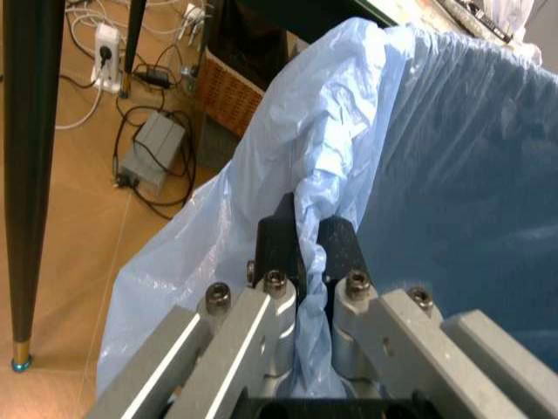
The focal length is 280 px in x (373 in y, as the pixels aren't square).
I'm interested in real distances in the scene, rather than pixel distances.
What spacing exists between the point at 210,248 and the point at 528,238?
21.3cm

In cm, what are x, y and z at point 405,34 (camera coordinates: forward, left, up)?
(14.9, -6.8, 7.0)

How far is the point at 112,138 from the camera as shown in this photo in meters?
0.973

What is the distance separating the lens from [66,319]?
0.680 meters

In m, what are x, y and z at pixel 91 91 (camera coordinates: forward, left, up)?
(1.022, 0.677, 0.325)

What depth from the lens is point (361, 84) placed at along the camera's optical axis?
0.408 ft

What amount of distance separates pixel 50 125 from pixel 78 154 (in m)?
0.658

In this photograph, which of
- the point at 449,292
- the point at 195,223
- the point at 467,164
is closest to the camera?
the point at 195,223

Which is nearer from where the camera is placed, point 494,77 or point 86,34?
point 494,77

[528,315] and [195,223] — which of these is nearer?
[195,223]

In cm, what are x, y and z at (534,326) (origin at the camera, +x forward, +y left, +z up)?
(20.0, -18.4, -6.3)

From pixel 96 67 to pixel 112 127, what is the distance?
177 millimetres

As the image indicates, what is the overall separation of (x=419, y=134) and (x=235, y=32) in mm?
1201

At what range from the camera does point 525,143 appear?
0.177m

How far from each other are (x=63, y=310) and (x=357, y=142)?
0.817 metres

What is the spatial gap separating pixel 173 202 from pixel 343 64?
0.921 meters

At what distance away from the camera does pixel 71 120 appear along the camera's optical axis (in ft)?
3.055

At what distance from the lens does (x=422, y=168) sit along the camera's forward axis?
19.9 cm

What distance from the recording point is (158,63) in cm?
125.2

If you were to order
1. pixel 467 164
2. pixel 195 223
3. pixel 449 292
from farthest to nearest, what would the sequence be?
1. pixel 449 292
2. pixel 467 164
3. pixel 195 223

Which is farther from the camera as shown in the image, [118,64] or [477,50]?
[118,64]

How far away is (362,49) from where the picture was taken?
0.124m

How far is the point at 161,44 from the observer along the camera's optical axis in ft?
4.361
